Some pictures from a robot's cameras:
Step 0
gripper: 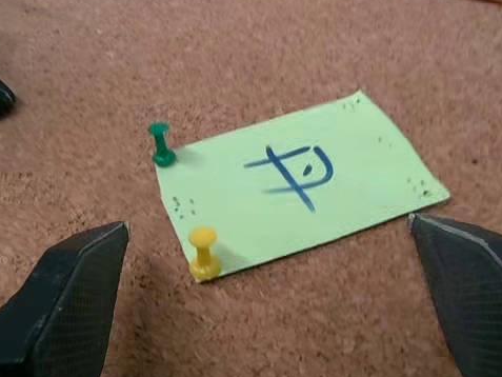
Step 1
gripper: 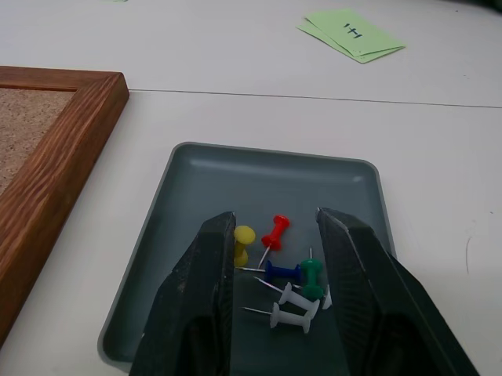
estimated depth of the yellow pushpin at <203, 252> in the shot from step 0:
10.1 centimeters
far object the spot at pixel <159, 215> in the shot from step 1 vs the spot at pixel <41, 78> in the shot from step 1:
The spot at pixel <41, 78> in the shot from step 1
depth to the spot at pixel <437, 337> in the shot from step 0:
9.2 centimeters
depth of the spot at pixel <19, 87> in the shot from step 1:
16.0 centimeters
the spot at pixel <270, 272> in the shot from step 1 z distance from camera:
11.5 centimeters
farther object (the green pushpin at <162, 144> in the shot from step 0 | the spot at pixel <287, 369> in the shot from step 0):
The green pushpin at <162, 144> in the shot from step 0
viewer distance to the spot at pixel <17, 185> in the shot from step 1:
11.7 centimeters
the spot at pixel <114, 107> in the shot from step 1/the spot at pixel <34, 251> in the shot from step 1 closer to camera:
The spot at pixel <34, 251> in the shot from step 1
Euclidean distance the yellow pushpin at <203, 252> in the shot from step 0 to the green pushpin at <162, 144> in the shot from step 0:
4.4 centimeters
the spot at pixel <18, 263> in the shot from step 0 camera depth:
11.3 centimeters
